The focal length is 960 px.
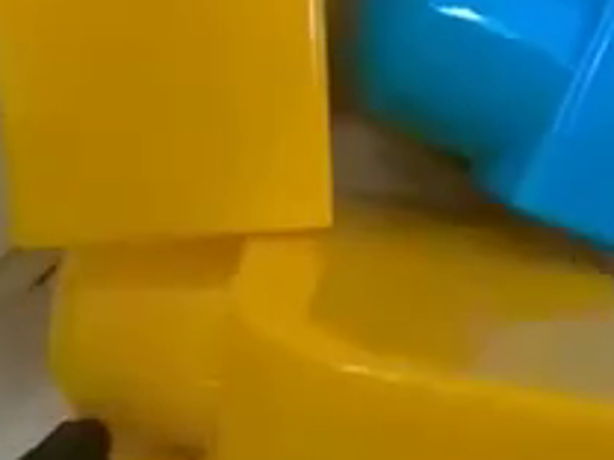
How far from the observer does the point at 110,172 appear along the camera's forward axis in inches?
3.55

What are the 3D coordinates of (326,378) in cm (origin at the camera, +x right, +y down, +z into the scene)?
(0.1, 1.1, 6.8)

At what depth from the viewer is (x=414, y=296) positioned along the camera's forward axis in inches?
3.34

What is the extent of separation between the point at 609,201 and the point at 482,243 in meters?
0.02

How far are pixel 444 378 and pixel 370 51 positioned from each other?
1.70 inches

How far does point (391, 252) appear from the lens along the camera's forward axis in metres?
0.10

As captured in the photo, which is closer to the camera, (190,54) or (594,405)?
(594,405)

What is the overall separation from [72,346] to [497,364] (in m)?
0.05

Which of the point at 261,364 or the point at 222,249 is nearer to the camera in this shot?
the point at 261,364

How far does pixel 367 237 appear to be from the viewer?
0.10 meters

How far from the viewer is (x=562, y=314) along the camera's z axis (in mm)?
89

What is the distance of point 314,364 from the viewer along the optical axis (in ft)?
0.22

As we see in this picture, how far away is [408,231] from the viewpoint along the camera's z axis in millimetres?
110

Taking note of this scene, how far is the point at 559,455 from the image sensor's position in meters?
0.07

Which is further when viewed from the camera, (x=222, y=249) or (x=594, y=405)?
(x=222, y=249)

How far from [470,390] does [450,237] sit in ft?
0.15

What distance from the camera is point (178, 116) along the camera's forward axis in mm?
89

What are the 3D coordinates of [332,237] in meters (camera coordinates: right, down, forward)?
(0.003, 0.001, 0.100)

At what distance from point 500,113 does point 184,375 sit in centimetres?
4.1

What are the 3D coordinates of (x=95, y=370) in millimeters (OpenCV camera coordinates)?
(-22, 15, 98)
